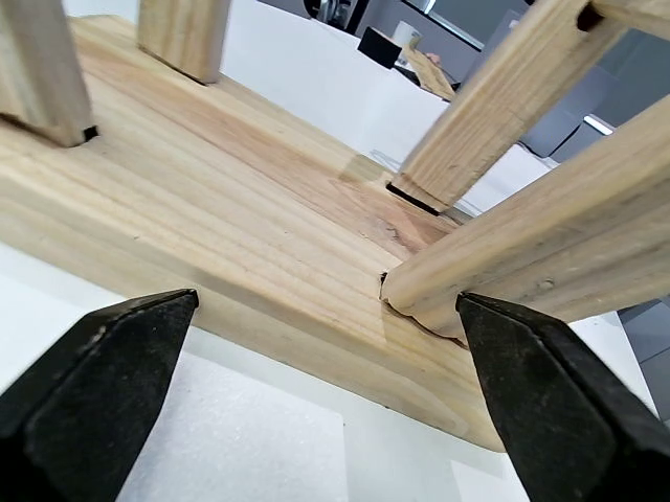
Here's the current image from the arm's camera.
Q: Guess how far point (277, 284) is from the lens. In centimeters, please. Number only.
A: 11
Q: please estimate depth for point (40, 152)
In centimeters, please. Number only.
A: 10
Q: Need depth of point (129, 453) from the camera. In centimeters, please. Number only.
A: 7
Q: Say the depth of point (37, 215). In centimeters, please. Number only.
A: 9
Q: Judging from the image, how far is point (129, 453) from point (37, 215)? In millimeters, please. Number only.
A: 77
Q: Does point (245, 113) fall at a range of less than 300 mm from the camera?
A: yes
